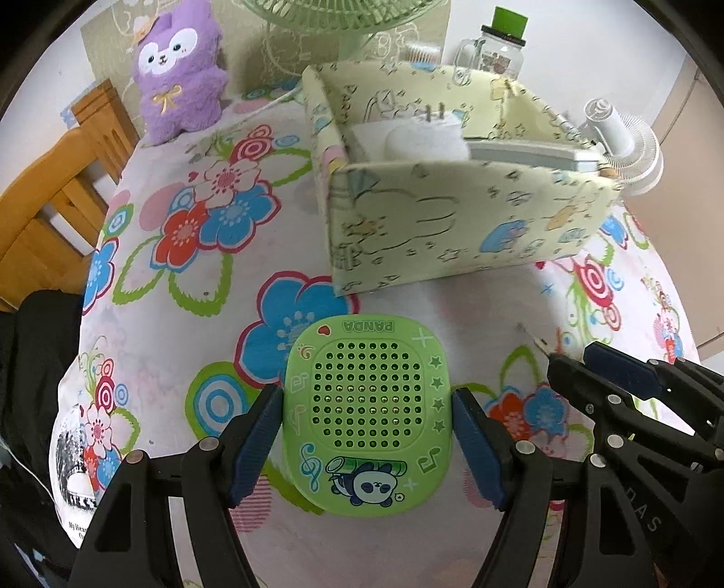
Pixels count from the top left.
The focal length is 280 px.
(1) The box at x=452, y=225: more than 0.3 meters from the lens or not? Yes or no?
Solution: No.
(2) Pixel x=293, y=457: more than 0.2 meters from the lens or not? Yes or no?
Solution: No.
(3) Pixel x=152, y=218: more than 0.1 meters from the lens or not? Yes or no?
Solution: Yes.
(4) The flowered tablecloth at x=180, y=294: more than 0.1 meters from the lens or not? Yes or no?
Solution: Yes.
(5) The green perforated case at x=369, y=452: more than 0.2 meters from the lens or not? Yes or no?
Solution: No.
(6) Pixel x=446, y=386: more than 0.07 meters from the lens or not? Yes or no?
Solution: Yes.
